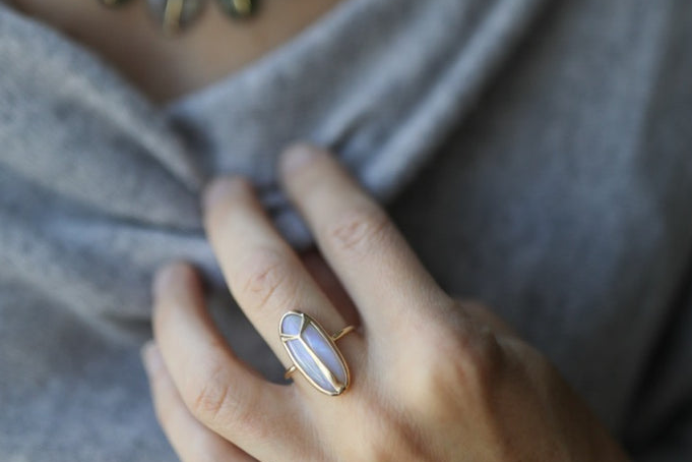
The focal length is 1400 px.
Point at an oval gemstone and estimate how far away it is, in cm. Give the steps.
Location: (314, 352)
Opposite edges: (286, 311), (342, 392)
Apparent size = sqrt((342 - 286)^2 + (392 - 311)^2) = 98 px
True size: about 2.3 cm
Distance = focal length * true size / apparent size = 1400 * 2.3 / 98 = 32.9 cm
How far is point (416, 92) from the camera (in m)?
0.408
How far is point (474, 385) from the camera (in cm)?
32.7
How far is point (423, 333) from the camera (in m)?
0.327
